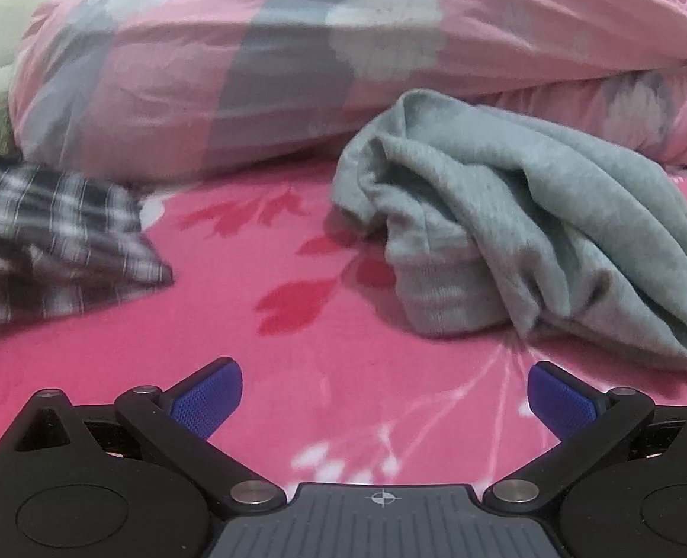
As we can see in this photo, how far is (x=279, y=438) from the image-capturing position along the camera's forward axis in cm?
20.0

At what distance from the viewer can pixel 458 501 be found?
6.1 cm

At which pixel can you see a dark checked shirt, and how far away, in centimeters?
[16, 237], 25.0 centimeters

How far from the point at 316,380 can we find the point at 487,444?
96mm

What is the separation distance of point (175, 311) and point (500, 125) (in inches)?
10.94

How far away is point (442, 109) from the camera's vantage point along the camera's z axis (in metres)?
0.413

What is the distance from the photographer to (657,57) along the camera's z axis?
465 millimetres

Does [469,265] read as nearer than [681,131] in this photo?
Yes

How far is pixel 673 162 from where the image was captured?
54.6 centimetres

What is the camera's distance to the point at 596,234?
225mm

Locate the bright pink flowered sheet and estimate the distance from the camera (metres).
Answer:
(323, 343), 0.263 metres

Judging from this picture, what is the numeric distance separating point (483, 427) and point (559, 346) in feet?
0.278

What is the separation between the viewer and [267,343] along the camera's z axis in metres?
0.265

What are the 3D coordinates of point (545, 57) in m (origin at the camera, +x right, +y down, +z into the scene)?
(0.236, -0.263, 0.440)

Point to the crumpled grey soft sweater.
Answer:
[532,224]

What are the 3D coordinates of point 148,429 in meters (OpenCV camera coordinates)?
(-0.038, 0.029, 0.077)

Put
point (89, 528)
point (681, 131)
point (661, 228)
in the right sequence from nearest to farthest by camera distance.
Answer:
point (89, 528) → point (661, 228) → point (681, 131)

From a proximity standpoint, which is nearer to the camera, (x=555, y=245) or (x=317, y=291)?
(x=555, y=245)

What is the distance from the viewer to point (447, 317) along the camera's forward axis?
0.260 meters

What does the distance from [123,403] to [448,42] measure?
18.27 inches
